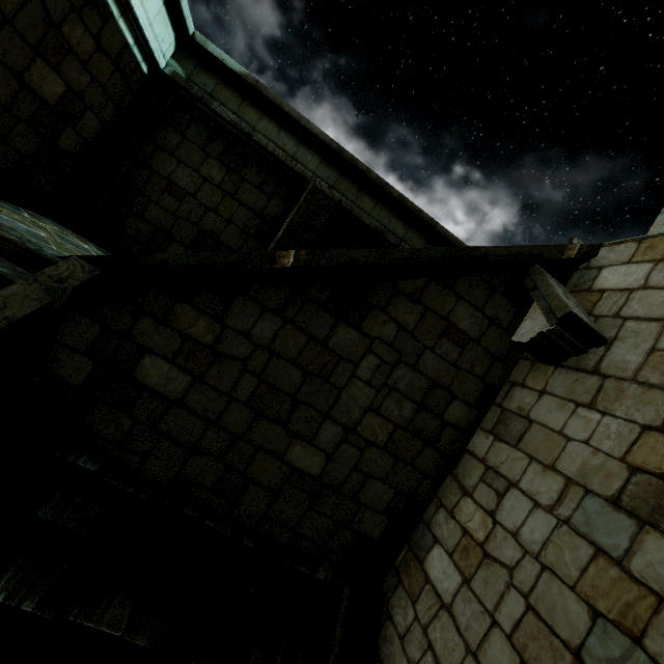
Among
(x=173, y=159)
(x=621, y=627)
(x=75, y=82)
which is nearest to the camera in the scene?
(x=621, y=627)

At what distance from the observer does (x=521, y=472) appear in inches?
139

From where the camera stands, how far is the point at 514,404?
4113 millimetres

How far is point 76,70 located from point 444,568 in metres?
7.48

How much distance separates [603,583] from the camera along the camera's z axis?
2479 millimetres

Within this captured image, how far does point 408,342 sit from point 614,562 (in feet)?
8.41

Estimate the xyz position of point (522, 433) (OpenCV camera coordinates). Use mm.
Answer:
(2168, 1152, 3781)

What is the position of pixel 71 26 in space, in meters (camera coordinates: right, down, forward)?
(-3.01, -3.53, 3.84)

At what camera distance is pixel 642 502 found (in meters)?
2.54

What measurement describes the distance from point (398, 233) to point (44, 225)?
5520mm

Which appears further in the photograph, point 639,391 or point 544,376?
point 544,376

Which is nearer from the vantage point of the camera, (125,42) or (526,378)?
(526,378)

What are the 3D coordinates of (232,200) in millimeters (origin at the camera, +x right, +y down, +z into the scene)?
(-1793, -2375, 6008)

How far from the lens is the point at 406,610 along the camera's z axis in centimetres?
380

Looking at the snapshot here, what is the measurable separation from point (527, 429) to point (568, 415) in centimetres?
46

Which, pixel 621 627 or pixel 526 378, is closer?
pixel 621 627

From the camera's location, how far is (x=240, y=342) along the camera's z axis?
374 centimetres

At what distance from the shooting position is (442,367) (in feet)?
13.9

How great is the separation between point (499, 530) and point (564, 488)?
2.61ft

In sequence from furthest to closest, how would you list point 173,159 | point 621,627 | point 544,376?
point 173,159
point 544,376
point 621,627

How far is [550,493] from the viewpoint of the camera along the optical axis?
316 cm

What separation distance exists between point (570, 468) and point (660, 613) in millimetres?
1121

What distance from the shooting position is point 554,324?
11.6 feet
